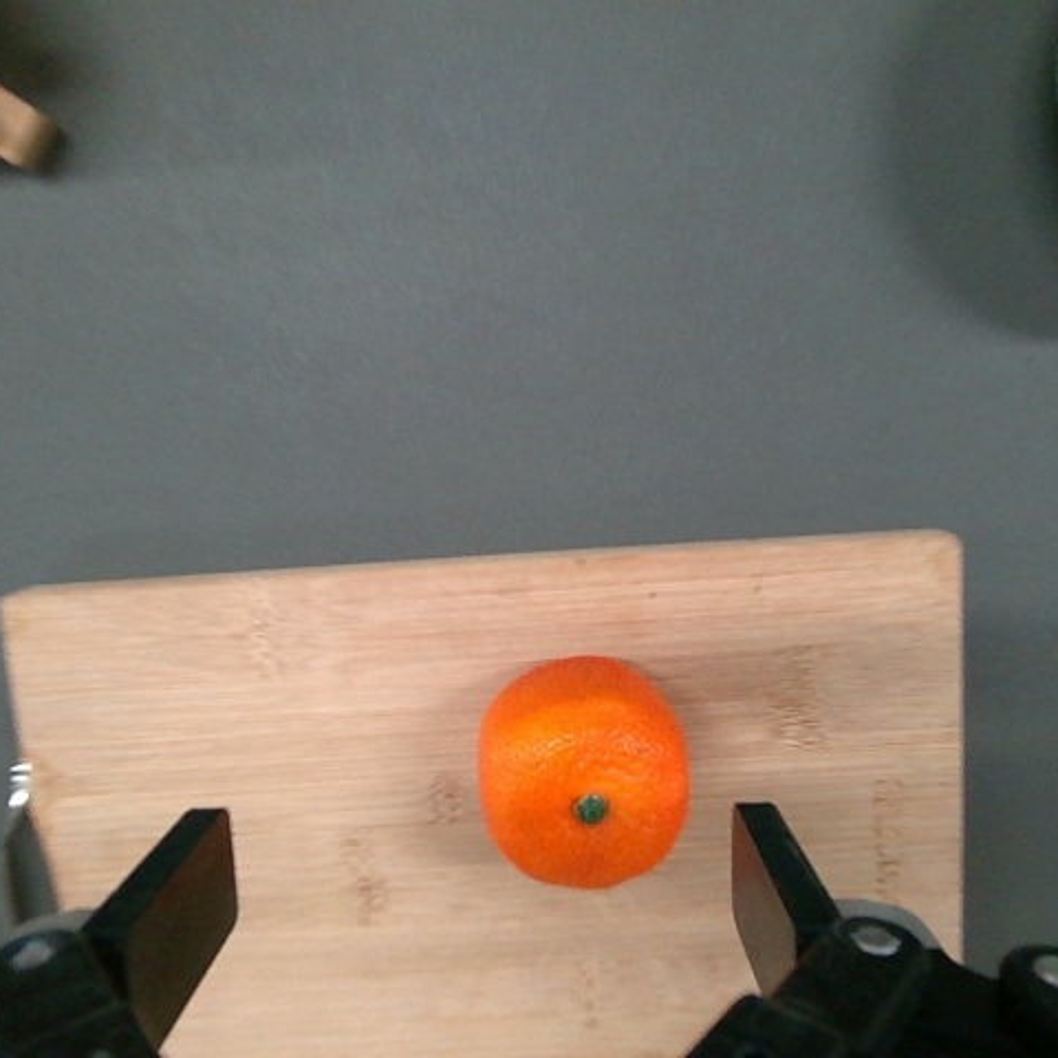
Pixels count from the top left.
The orange measures 6.1 cm across.
The distance between the lens and the orange is 24.0 cm.
